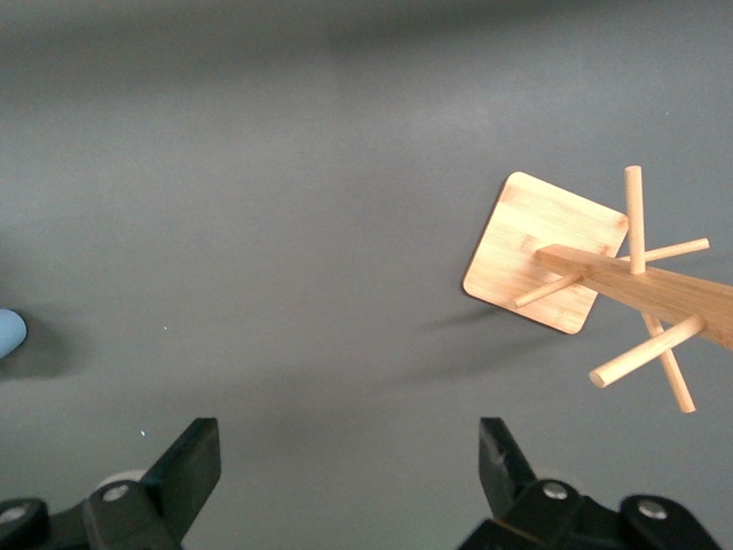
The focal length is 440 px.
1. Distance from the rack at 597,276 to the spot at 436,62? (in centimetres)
32
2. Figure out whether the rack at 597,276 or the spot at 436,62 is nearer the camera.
rack at 597,276
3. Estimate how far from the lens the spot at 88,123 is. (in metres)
0.56
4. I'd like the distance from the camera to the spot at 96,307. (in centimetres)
59
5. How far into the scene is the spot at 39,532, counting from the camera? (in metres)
0.10
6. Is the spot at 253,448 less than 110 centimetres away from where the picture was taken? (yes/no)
yes
